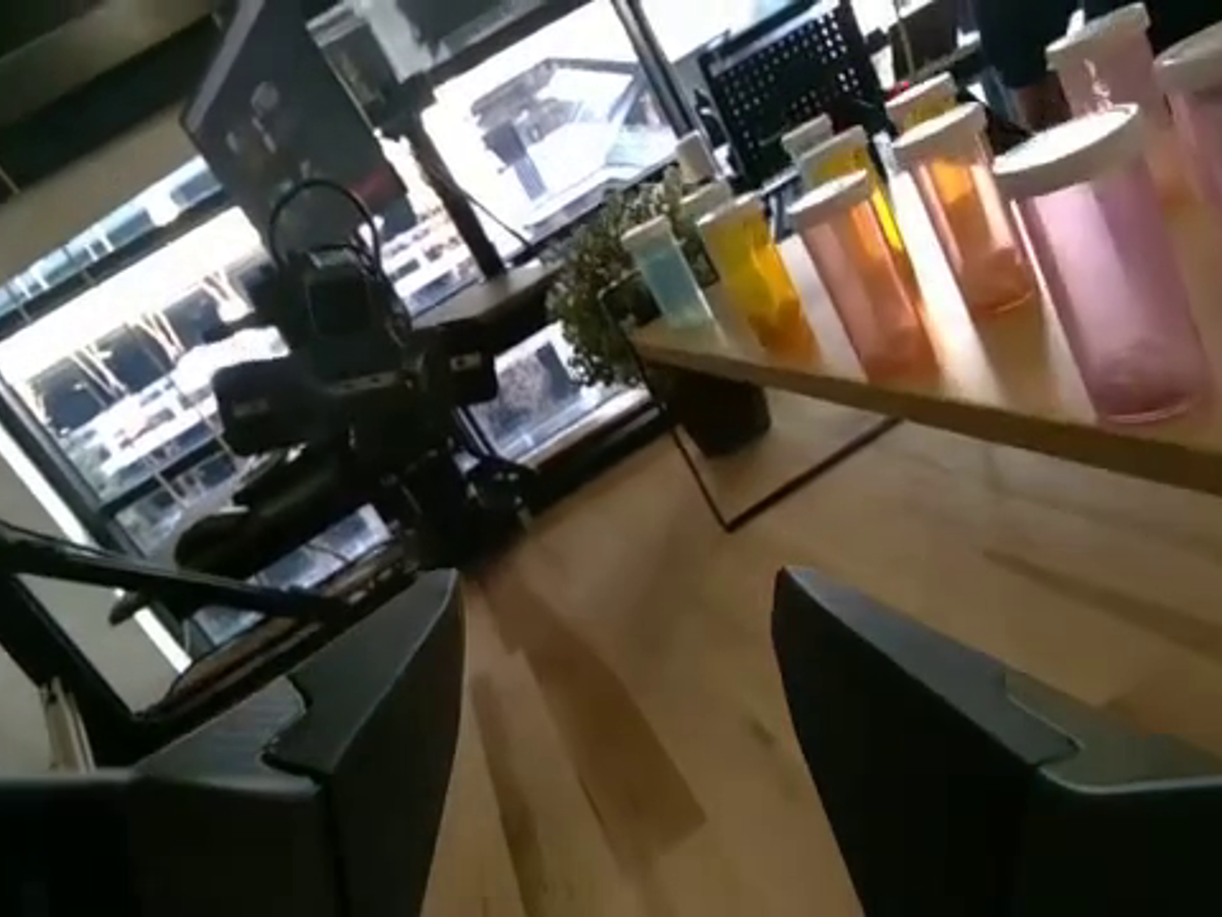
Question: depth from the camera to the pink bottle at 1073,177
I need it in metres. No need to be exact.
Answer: 0.17 metres.

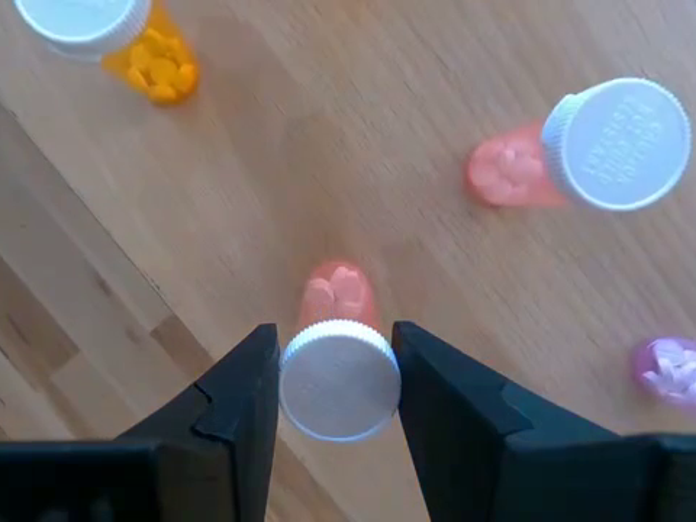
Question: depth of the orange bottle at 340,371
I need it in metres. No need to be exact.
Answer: 0.10 metres.

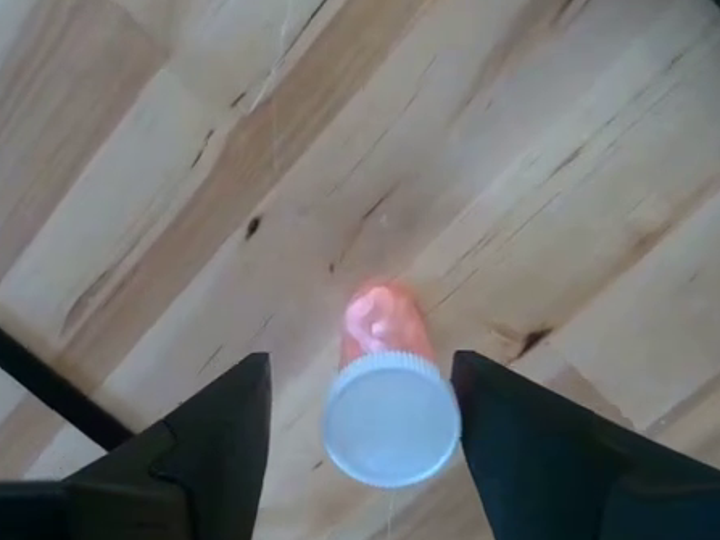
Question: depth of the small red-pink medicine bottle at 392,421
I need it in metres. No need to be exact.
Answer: 0.10 metres.

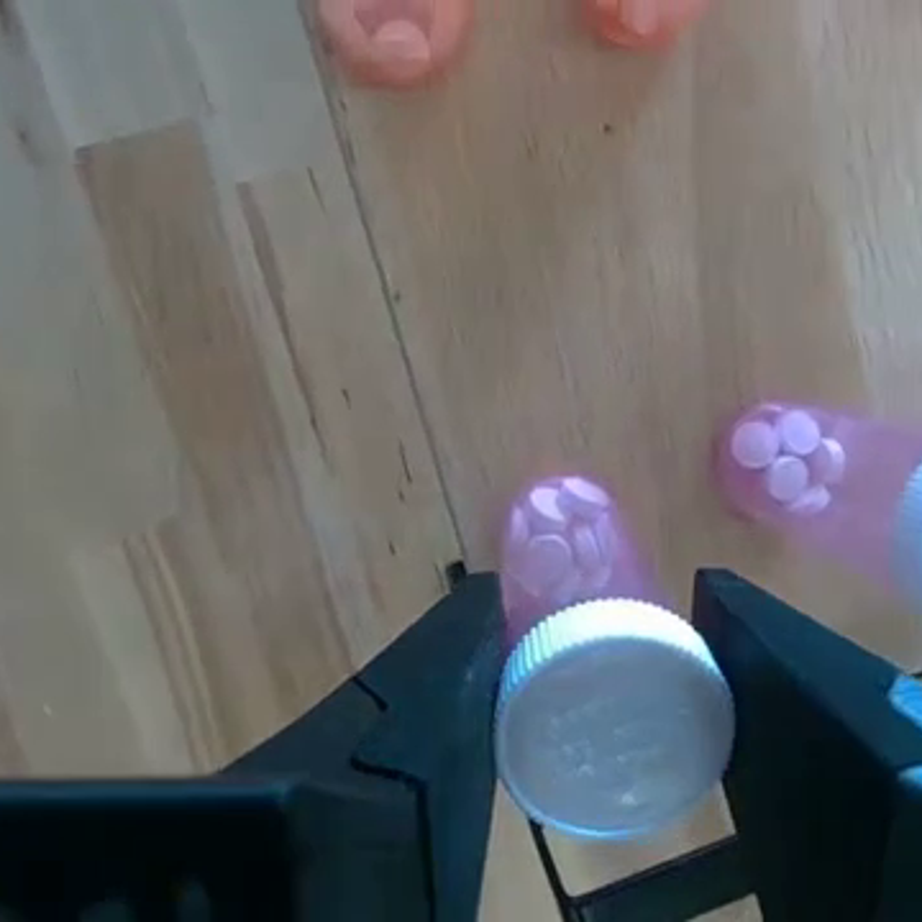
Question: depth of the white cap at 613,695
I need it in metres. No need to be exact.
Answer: 0.08 metres.

